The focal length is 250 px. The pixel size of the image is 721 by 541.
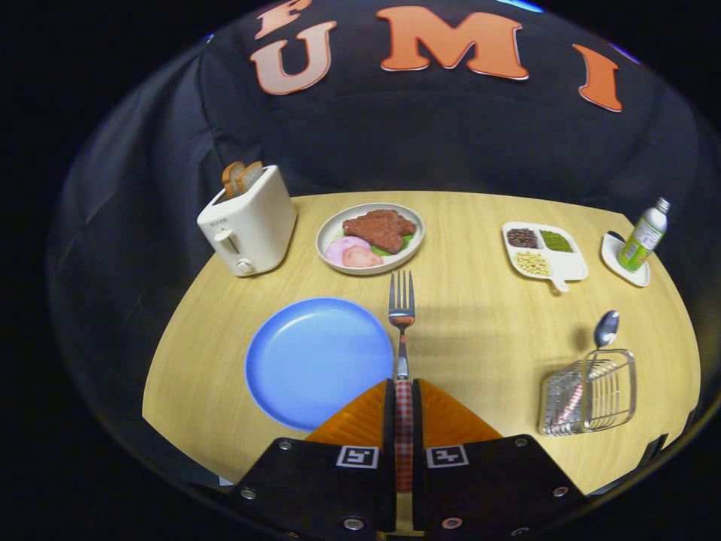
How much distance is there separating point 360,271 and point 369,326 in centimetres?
11.2

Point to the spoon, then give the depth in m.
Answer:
(605, 328), 0.159 m

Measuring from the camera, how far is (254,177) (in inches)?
16.56

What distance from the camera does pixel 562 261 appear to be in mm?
320

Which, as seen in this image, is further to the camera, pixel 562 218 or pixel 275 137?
pixel 275 137

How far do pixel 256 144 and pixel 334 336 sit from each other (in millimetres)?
800

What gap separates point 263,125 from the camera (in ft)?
2.05

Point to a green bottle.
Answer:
[642,234]

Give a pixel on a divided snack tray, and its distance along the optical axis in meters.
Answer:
[544,252], 0.343 meters

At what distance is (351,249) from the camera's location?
1.424 ft

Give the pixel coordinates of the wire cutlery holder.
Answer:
[587,392]

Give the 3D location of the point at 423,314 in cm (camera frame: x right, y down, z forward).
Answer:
(8.8, 7.1, 33.0)

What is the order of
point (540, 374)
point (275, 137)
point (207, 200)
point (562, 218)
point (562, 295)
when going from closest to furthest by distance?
point (540, 374) < point (562, 295) < point (562, 218) < point (275, 137) < point (207, 200)

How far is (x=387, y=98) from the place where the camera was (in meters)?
0.47

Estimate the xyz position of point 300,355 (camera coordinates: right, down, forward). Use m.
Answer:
(-0.085, 0.130, 0.311)

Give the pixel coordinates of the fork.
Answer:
(401, 308)

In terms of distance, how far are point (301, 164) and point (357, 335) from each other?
0.69 m

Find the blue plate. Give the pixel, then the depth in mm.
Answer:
[318, 361], 302 mm

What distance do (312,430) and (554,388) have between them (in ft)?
0.90

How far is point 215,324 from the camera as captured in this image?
1.279 ft

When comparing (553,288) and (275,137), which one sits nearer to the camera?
(553,288)

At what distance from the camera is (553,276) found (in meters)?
0.30

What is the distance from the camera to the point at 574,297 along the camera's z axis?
277 mm
